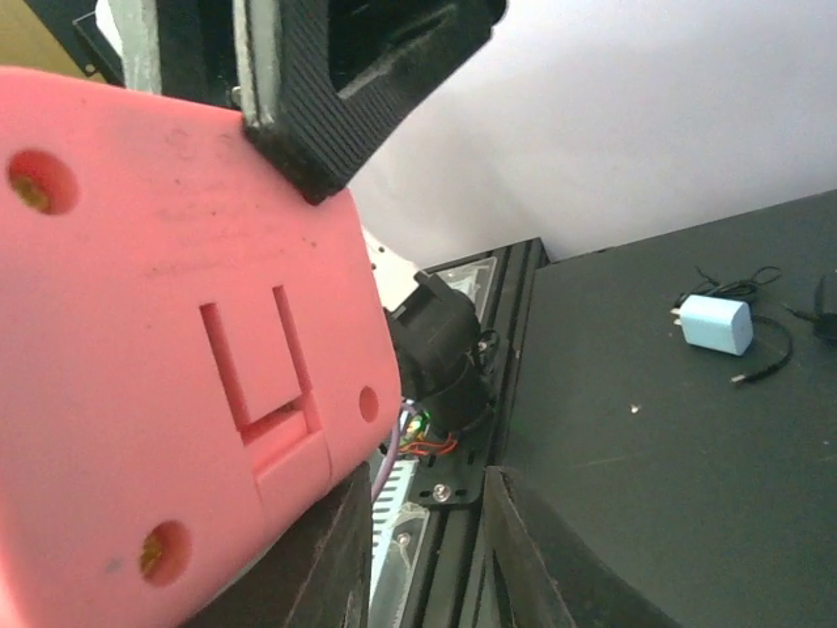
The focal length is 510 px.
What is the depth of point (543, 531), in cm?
6.6
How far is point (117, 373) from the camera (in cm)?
4.8
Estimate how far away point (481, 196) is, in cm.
70.3
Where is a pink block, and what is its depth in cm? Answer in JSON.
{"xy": [199, 366], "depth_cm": 5.6}
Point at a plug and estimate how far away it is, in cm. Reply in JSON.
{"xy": [716, 323], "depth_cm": 40.2}
